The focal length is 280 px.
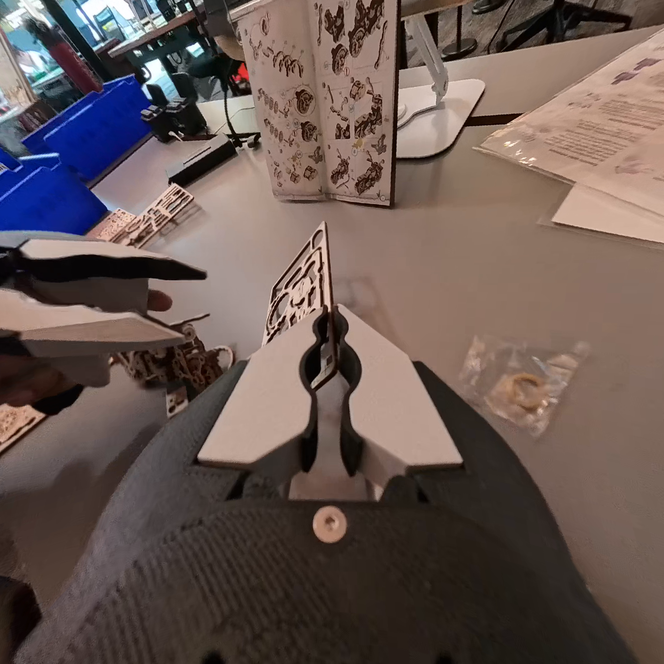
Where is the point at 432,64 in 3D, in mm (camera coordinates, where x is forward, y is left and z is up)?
(305, -110, 294)

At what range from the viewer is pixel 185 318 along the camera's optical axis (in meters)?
0.31

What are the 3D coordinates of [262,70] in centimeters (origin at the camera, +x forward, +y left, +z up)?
(28.9, 7.2, 27.1)

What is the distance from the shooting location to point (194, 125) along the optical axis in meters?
0.62

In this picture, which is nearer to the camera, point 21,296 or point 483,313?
point 21,296

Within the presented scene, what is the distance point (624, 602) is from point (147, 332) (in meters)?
0.25

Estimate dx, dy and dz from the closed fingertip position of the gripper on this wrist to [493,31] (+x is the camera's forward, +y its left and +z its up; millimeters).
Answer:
(1875, -1177, 2172)

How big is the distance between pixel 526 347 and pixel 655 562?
4.37 inches

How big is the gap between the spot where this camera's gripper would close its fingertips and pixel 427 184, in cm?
23.0

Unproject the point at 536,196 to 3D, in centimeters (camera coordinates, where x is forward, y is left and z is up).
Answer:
(24.5, -18.0, 11.9)

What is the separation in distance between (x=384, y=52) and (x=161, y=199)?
0.41m

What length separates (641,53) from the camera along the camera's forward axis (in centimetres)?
29.4

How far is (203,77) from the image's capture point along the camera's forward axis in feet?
7.83

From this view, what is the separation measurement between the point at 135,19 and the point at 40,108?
4.36 m

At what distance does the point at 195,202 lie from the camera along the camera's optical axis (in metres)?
0.45

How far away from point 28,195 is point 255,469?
2.212ft

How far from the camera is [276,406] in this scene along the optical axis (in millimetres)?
78

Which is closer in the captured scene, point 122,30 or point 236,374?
point 236,374

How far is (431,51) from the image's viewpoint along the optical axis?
298 mm

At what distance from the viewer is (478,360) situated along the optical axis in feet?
0.62

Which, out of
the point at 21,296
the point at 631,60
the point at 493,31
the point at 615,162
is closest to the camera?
the point at 21,296

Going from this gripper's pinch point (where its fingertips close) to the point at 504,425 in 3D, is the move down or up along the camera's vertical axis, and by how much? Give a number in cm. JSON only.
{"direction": "down", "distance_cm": 7.0}

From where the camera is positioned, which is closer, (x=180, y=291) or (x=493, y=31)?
(x=180, y=291)

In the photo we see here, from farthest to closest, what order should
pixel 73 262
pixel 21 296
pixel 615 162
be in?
pixel 615 162 → pixel 73 262 → pixel 21 296

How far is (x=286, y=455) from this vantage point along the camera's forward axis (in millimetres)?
68

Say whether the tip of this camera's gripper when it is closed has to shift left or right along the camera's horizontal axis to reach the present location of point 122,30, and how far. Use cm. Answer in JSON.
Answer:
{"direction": "left", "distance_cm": 256.8}

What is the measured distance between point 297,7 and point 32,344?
1.079 ft
